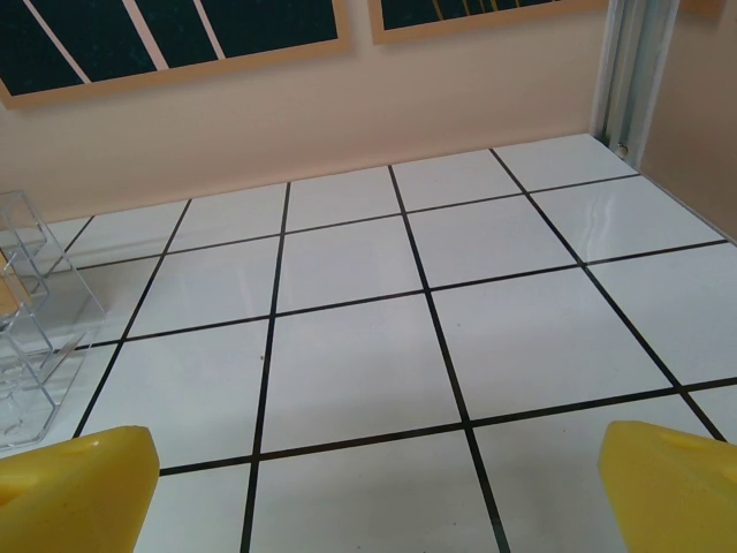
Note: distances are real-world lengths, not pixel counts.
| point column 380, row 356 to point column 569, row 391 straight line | 9.7 cm |
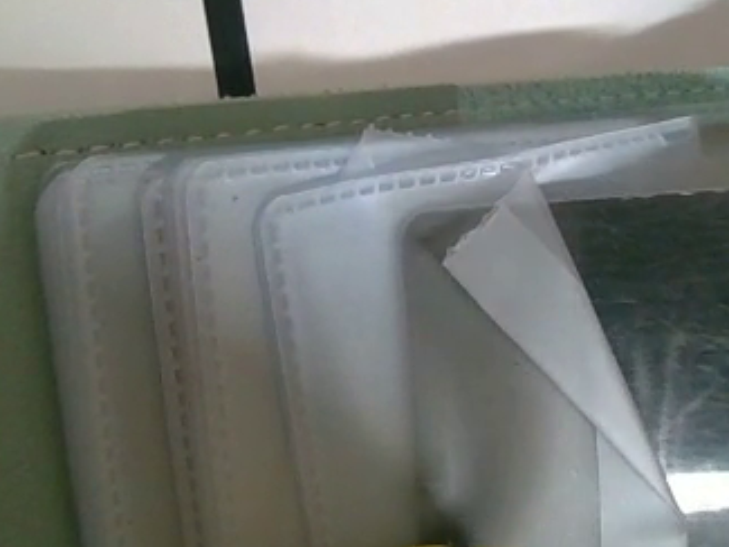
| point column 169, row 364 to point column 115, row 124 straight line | 2.3 cm |
